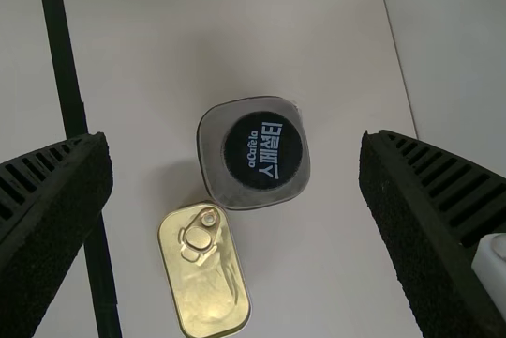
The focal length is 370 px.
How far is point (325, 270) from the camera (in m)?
0.333
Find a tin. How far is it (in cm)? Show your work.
Pixel: (203, 274)
Edges: (169, 281), (239, 263)
Size in the image = √((239 − 169)² + (281 − 263)²) = 72 px
Actual size ≈ 5.4 cm
Distance from the camera = focal length × actual size / size in the image = 370 × 5.4 / 72 = 27.8 cm
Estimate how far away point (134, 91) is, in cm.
33.3
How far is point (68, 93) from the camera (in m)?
0.327
